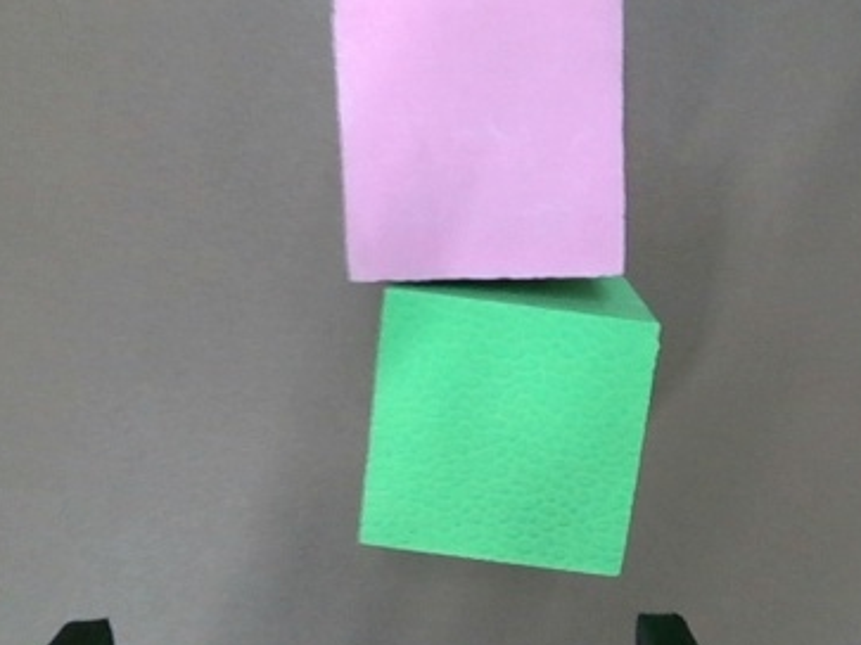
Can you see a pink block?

yes

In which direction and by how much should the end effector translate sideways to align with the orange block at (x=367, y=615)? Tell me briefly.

I can't see the orange block here.

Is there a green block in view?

yes

